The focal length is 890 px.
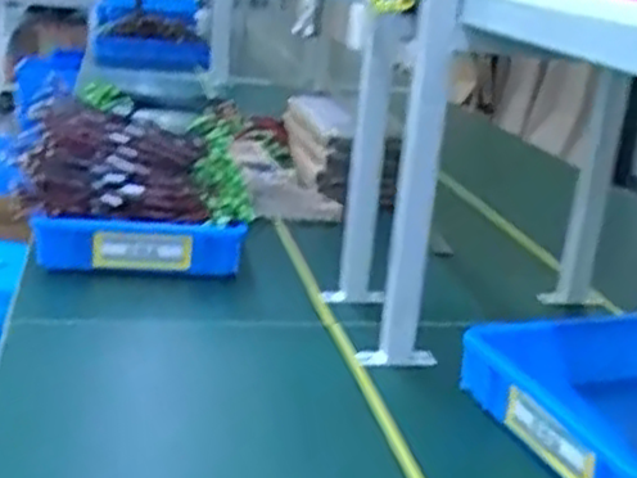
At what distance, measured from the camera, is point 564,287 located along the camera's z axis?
49.22 inches

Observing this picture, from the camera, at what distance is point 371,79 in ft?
3.658

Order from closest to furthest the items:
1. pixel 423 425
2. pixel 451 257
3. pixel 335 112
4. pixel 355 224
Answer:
pixel 423 425 → pixel 355 224 → pixel 451 257 → pixel 335 112

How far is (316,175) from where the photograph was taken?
1.608 meters

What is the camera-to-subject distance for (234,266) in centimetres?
122.0

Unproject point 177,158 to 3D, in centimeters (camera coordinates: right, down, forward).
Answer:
(-21.4, -12.2, 134.6)

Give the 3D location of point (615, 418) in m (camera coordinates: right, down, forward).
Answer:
(0.328, 0.198, 0.989)

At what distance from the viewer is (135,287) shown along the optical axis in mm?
1212

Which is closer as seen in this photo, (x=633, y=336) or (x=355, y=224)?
(x=633, y=336)

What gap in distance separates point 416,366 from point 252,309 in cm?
24.0

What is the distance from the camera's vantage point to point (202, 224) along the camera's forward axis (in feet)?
3.925

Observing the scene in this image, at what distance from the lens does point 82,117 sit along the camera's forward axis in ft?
4.325

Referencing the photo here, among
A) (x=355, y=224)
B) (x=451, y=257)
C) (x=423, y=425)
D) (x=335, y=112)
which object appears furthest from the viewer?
(x=335, y=112)

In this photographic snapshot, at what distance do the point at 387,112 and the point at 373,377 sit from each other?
33.9 centimetres

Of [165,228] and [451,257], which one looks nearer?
[165,228]

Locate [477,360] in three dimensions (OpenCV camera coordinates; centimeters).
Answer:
(17.0, 13.0, 95.7)

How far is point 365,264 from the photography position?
3.896ft

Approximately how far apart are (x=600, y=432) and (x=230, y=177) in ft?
2.003

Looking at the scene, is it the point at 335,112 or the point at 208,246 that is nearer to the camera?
the point at 208,246

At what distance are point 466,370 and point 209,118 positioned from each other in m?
1.334

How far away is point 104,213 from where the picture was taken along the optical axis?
1.191 m

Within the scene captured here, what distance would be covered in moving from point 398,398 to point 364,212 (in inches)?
10.80

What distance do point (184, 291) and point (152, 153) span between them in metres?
0.228
